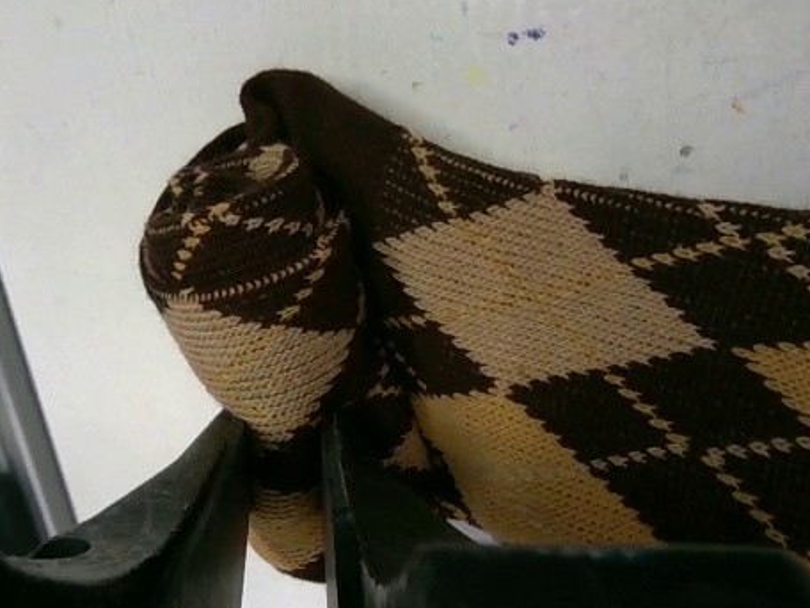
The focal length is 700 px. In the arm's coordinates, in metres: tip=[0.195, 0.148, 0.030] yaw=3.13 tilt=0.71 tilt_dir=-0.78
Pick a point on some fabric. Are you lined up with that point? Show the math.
Fabric: pixel (579, 363)
Where the gripper would land if lowered vertically: (344, 376)
Error right in the image ~ 0.056 m
Error up in the image ~ 0.024 m
Image right, in the arm's axes = (cos(yaw), sin(yaw)) = (cos(3.13), sin(3.13)) = (-1.000, 0.012)
Image up, in the arm's axes = (-sin(yaw), cos(yaw)) = (-0.012, -1.000)
Move = error right * image right + error up * image up = 0.056 * (-1.000, 0.012) + 0.024 * (-0.012, -1.000) = (-0.056, -0.023) m
New position = tip + move = (0.195, 0.148) + (-0.056, -0.023) = (0.139, 0.125) m
Distance to move = sqrt((-0.056)**2 + (-0.023)**2) = 0.061 m
Lined up (within 0.02 m)? 0.061 >= 0.02, so no
